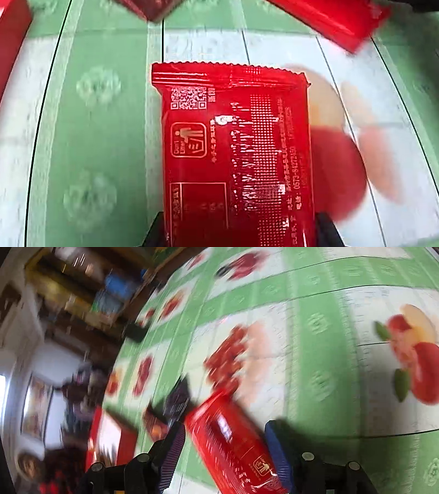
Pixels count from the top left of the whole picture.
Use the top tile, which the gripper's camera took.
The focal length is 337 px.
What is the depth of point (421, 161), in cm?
16.9
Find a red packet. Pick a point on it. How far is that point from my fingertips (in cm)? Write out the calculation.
Where the fingertips would meet: pixel (242, 221), depth ≈ 13.1 cm
Red packet: pixel (237, 190), depth ≈ 10.8 cm
Forward = object depth − fingertip depth = 10.8 − 13.1 = -2.3 cm
Right of the fingertips ≈ -0.1 cm
Down from the fingertips ≈ -1.6 cm
Distance = √(forward² + right² + down²) = √((-2.3)² + (-0.1)² + (-1.6)²) = 2.8 cm
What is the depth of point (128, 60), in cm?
16.4
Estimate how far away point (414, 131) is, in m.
0.18
